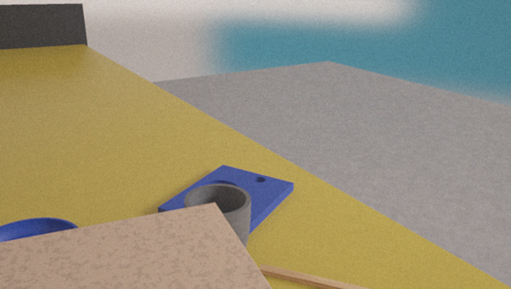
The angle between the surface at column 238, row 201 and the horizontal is 89°.
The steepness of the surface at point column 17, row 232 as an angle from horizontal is 62°.
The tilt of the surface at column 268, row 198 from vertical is 90°.
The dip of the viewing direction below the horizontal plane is 22°.
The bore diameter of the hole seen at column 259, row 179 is 0.7 in.
